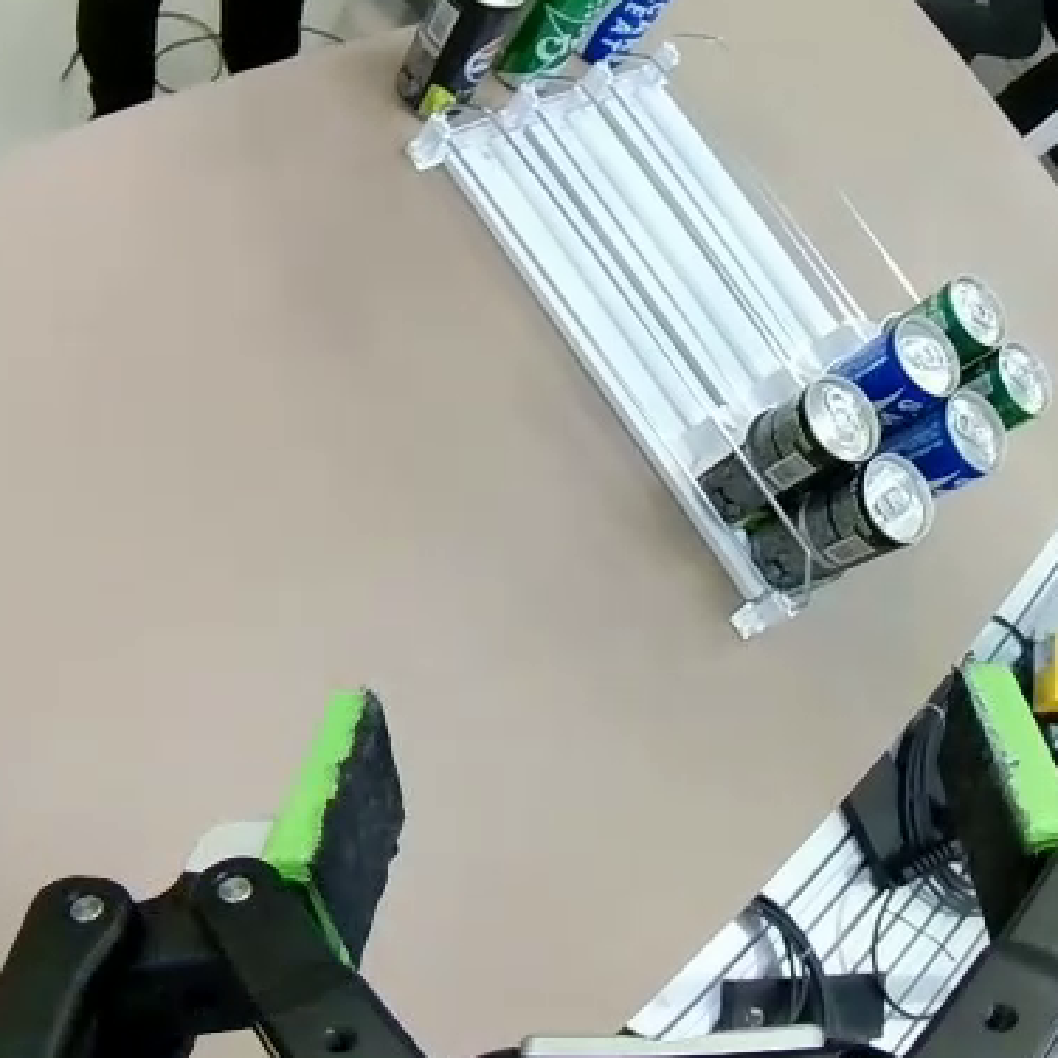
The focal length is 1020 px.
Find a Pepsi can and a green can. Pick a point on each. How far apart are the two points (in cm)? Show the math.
Pepsi can: pixel (952, 443), depth ≈ 56.6 cm
Green can: pixel (1008, 375), depth ≈ 61.1 cm
Offset in the image plane ≈ 6.9 cm
Depth offset = 61.1 − 56.6 = 4.5 cm
Total distance = √(offset in the image plane² + depth offset²) = √(6.9² + 4.5²) = 8.2 cm
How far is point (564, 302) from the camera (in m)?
0.641
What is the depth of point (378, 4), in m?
1.889
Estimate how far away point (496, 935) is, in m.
0.477
